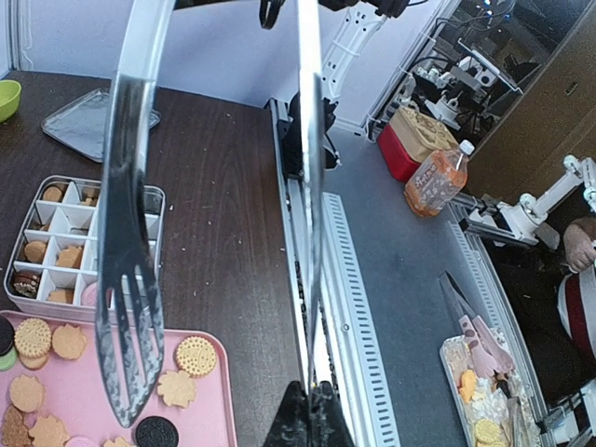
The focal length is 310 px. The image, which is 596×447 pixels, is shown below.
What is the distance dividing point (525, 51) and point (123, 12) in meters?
3.83

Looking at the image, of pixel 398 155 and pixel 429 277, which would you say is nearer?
pixel 429 277

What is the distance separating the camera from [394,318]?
48.9 cm

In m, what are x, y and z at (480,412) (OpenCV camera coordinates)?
(0.290, 0.299, 0.411)

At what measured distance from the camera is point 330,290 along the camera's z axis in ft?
1.55

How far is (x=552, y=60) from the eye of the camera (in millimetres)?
1848

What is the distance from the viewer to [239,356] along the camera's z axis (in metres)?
0.36

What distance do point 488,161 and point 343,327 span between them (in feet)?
9.20

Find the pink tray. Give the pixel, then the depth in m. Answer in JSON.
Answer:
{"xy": [209, 415], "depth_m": 0.295}

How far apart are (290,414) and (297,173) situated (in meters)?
0.56

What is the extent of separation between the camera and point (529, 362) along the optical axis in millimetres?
563

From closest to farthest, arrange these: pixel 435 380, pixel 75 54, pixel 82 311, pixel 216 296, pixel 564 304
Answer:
pixel 82 311, pixel 216 296, pixel 435 380, pixel 75 54, pixel 564 304

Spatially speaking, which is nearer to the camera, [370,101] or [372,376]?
[372,376]

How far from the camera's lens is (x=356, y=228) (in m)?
0.58

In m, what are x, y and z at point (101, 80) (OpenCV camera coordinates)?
(-0.475, -0.355, 0.564)

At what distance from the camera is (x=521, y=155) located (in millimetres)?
2188

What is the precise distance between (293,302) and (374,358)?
0.479ft

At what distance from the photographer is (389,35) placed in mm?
659
